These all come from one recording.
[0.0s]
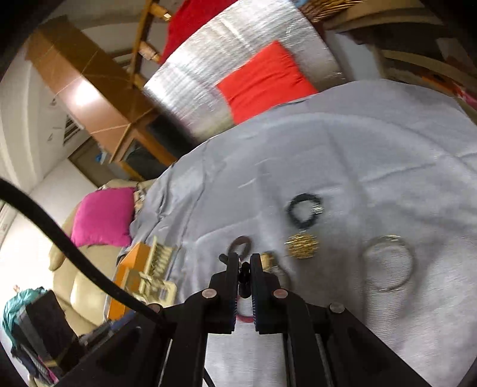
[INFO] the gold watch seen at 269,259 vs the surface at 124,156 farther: the surface at 124,156
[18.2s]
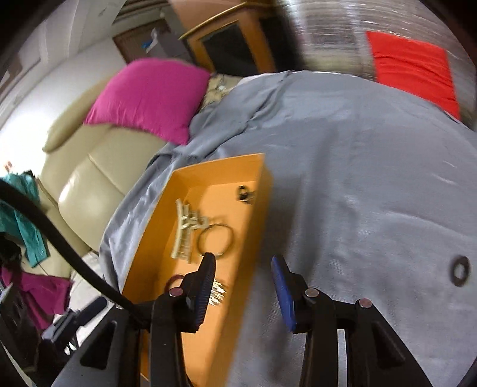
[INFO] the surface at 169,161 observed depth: 0.52 m
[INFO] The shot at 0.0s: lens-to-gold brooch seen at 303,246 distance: 0.22 m
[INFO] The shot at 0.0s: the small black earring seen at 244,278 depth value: 0.12 m
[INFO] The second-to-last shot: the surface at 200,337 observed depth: 0.05 m
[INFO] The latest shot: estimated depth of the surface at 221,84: 0.57 m
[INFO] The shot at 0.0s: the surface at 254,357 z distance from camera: 0.16 m
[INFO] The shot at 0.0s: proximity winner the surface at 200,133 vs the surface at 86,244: the surface at 86,244
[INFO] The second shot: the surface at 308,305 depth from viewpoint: 0.07 m
